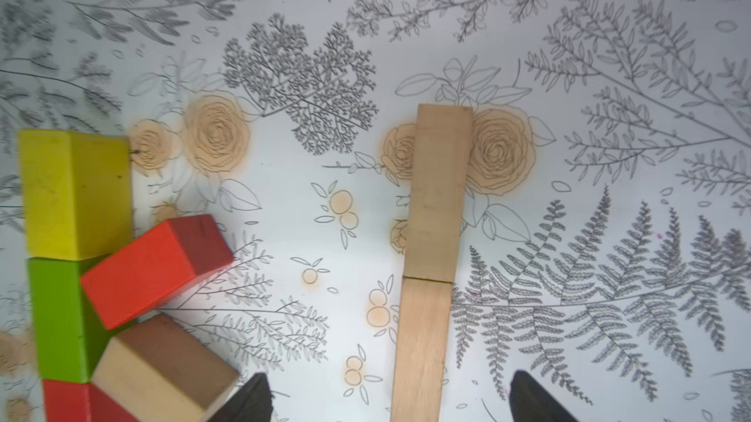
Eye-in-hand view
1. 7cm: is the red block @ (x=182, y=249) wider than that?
No.
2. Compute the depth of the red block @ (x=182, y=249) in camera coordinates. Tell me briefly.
I'd estimate 13.6cm.
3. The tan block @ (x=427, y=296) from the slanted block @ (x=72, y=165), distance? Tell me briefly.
Around 18.0cm.
